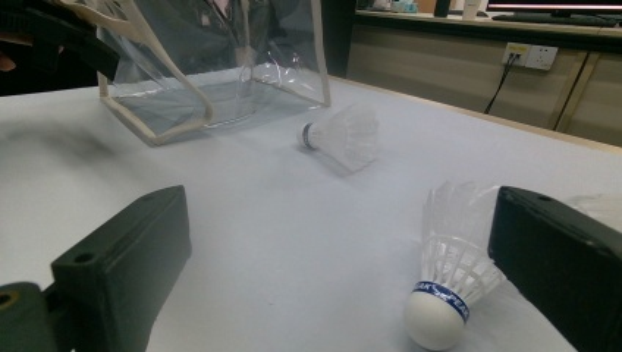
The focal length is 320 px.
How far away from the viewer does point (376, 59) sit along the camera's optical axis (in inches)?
63.79

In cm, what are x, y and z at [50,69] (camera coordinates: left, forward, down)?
(23.9, 29.1, -9.7)

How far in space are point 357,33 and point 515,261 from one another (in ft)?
5.718

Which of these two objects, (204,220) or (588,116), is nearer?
(204,220)

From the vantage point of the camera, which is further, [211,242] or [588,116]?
[588,116]

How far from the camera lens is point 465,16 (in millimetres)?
1373

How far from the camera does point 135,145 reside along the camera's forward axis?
0.325 meters

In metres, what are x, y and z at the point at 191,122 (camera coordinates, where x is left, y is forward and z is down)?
(0.132, 0.352, -0.059)

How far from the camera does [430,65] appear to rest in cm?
145.9

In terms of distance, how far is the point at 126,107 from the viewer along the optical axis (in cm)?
41.1

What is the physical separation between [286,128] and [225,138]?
7.4 cm

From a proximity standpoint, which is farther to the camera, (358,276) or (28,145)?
(28,145)

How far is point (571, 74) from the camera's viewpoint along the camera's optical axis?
1.166 metres

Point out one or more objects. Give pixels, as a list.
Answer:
- bag (213, 66)

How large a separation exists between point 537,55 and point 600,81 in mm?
224

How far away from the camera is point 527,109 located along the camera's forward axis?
1.292m

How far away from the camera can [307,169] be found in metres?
0.293

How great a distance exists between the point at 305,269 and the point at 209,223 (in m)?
0.078
